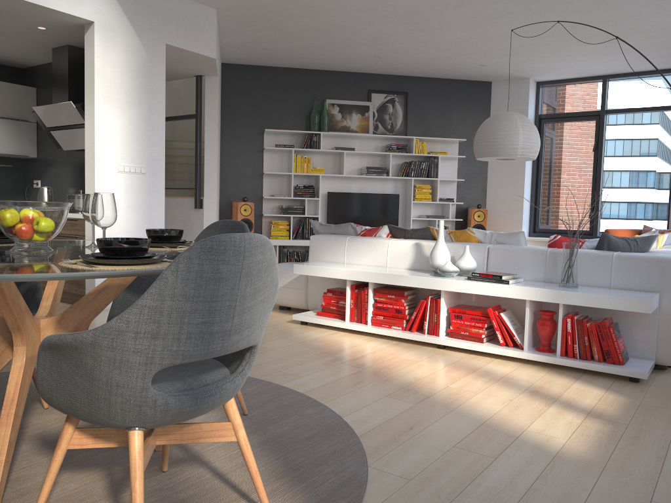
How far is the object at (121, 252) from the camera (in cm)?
180.9
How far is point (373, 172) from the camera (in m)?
8.617
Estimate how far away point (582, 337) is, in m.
3.597
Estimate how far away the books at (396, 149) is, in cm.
872.5
